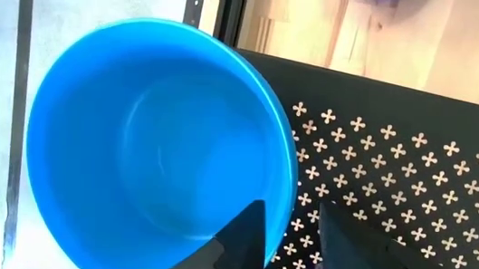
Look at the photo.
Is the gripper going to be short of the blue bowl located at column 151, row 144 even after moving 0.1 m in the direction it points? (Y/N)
N

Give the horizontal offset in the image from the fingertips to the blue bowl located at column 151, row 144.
Left 3.0 in

